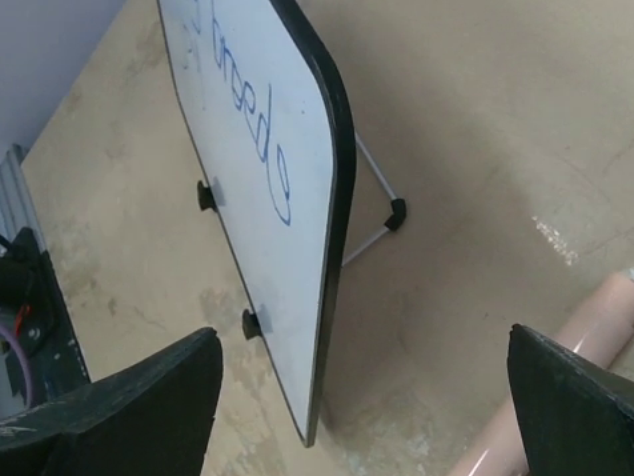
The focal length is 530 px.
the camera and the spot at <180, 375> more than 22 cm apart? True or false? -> false
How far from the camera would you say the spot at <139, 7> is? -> about 78 cm
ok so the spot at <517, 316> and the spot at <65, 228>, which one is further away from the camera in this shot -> the spot at <65, 228>
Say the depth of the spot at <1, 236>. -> about 79 cm
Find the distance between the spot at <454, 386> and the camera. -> about 34 cm
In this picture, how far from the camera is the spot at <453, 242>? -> about 37 cm
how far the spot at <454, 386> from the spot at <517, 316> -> about 6 cm
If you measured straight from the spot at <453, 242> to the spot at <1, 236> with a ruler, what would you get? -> about 69 cm
